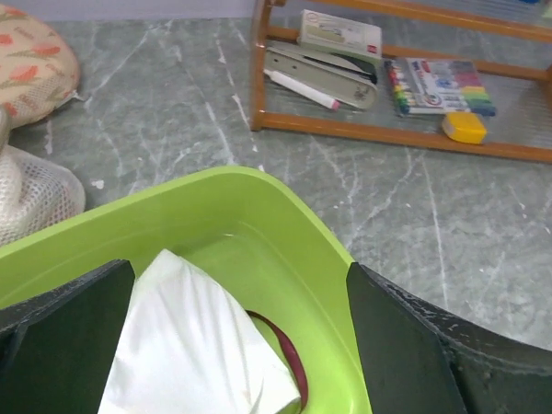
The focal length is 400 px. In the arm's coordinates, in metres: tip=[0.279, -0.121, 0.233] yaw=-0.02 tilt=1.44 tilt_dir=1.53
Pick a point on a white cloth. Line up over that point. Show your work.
White cloth: pixel (189, 369)
Where the gripper would land: (204, 366)
Error right in the picture ≈ -0.012 m
Error up in the picture ≈ -0.003 m
Picture right, in the arm's axes = (cos(yaw), sin(yaw)) = (cos(-0.02), sin(-0.02)) = (1.000, -0.020)
Picture up, in the arm's axes = (-sin(yaw), cos(yaw)) = (0.020, 1.000)
Move = error right * picture right + error up * picture up = -0.012 * (1.000, -0.020) + (-0.003) * (0.020, 1.000) = (-0.012, -0.003) m
Goal = tip + move = (0.279, -0.121) + (-0.012, -0.003) = (0.267, -0.124) m
Distance to move = sqrt((-0.012)^2 + (-0.003)^2) = 0.012 m
Already lined up (within 0.02 m)? 0.012 < 0.02, so yes
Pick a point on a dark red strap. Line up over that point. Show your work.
Dark red strap: pixel (293, 360)
Where the gripper would land: (204, 366)
Error right in the picture ≈ 0.080 m
Error up in the picture ≈ 0.018 m
Picture right, in the arm's axes = (cos(yaw), sin(yaw)) = (cos(-0.02), sin(-0.02)) = (1.000, -0.020)
Picture up, in the arm's axes = (-sin(yaw), cos(yaw)) = (0.020, 1.000)
Move = error right * picture right + error up * picture up = 0.080 * (1.000, -0.020) + 0.018 * (0.020, 1.000) = (0.080, 0.016) m
Goal = tip + move = (0.279, -0.121) + (0.080, 0.016) = (0.359, -0.105) m
Distance to move = sqrt(0.080^2 + 0.016^2) = 0.082 m
Already lined up (within 0.02 m)? 0.082 >= 0.02, so no
